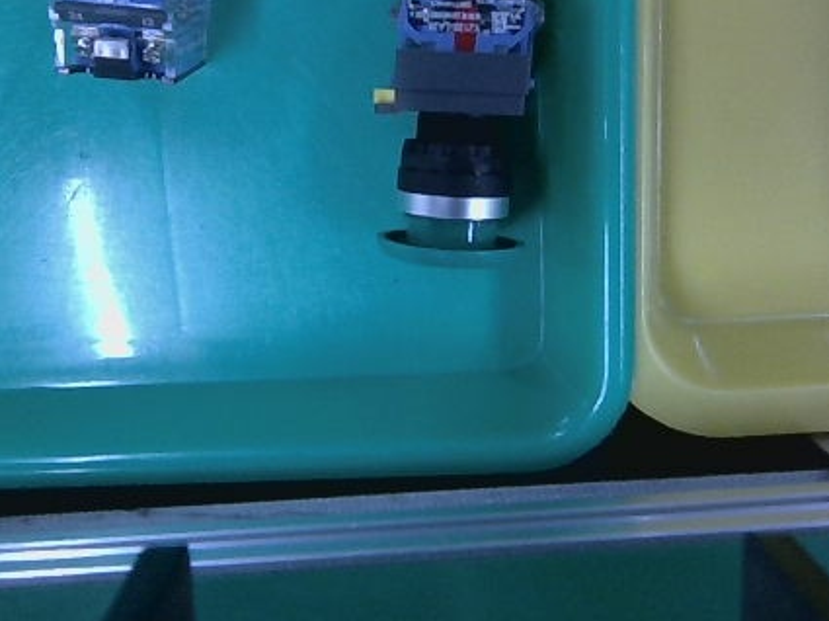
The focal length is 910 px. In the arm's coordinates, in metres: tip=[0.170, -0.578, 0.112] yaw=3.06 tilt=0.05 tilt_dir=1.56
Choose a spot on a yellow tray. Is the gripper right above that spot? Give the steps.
Yellow tray: pixel (826, 276)
Where the gripper would land: (434, 375)
Offset right in the image ~ 0.115 m
Offset up in the image ~ 0.025 m
Image right, in the arm's axes = (cos(yaw), sin(yaw)) = (cos(3.06), sin(3.06)) = (-0.997, 0.082)
Image up, in the arm's axes = (-sin(yaw), cos(yaw)) = (-0.082, -0.997)
Move = offset right * image right + offset up * image up = 0.115 * (-0.997, 0.082) + 0.025 * (-0.082, -0.997) = (-0.117, -0.015) m
New position = tip + move = (0.170, -0.578) + (-0.117, -0.015) = (0.053, -0.593) m
Length of the move = sqrt((-0.117)**2 + (-0.015)**2) = 0.118 m
Lined up (within 0.02 m)? 0.118 >= 0.02, so no
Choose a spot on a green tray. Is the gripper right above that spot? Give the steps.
Green tray: pixel (41, 276)
Where the gripper would land: (434, 375)
Offset right in the image ~ -0.113 m
Offset up in the image ~ 0.031 m
Image right, in the arm's axes = (cos(yaw), sin(yaw)) = (cos(3.06), sin(3.06)) = (-0.997, 0.082)
Image up, in the arm's axes = (-sin(yaw), cos(yaw)) = (-0.082, -0.997)
Move = offset right * image right + offset up * image up = -0.113 * (-0.997, 0.082) + 0.031 * (-0.082, -0.997) = (0.110, -0.040) m
New position = tip + move = (0.170, -0.578) + (0.110, -0.040) = (0.280, -0.618) m
Length of the move = sqrt(0.110**2 + (-0.040)**2) = 0.117 m
Lined up (within 0.02 m)? 0.117 >= 0.02, so no
